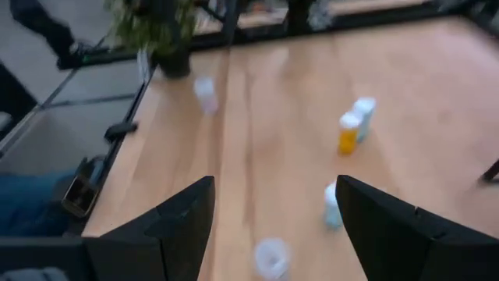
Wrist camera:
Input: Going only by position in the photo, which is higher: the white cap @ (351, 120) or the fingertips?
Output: the white cap @ (351, 120)
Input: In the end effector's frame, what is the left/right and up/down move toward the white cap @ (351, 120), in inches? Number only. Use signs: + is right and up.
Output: (+4.6, -1.3)
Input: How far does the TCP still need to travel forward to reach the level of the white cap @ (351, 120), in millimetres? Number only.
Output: 216
